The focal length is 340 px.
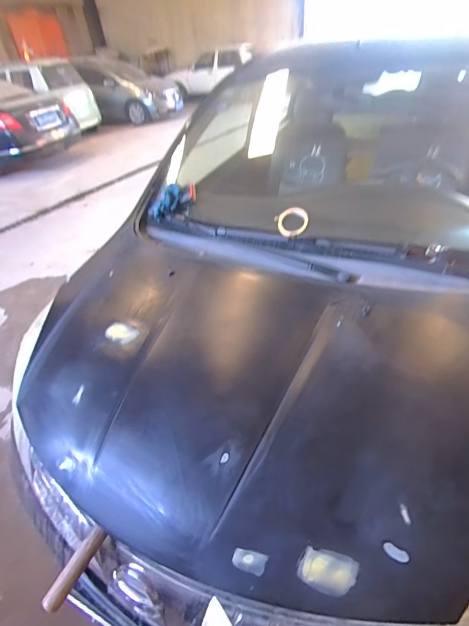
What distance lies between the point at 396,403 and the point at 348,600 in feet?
1.040

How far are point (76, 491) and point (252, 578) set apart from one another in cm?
37.5

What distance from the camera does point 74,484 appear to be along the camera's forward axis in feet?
2.235

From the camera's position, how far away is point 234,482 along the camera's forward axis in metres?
0.600

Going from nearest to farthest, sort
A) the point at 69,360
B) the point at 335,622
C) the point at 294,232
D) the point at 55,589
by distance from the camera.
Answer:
1. the point at 335,622
2. the point at 55,589
3. the point at 69,360
4. the point at 294,232

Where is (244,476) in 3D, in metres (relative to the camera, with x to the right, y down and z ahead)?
(0.018, 0.293, 0.602)

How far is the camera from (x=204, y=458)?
63.3 centimetres

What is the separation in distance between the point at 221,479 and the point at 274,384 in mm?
210

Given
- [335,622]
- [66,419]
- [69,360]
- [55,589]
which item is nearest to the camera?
[335,622]

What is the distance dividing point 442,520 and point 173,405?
0.516m

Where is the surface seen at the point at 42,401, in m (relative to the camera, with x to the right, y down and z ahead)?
(-0.490, 0.226, 0.858)

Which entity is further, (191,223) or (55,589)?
(191,223)

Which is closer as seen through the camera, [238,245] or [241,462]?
[241,462]

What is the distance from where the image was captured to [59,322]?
3.416 feet

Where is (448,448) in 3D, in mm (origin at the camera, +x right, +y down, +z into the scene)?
(366, 232, 575)

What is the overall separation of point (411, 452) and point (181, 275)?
0.743 meters

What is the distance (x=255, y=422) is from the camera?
65.7 centimetres

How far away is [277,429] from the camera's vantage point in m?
0.638

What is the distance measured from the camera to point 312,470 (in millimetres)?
584

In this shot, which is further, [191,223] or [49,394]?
[191,223]

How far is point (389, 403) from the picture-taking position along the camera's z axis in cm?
61.8

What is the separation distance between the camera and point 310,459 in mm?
595

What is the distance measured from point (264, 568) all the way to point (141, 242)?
1.078m
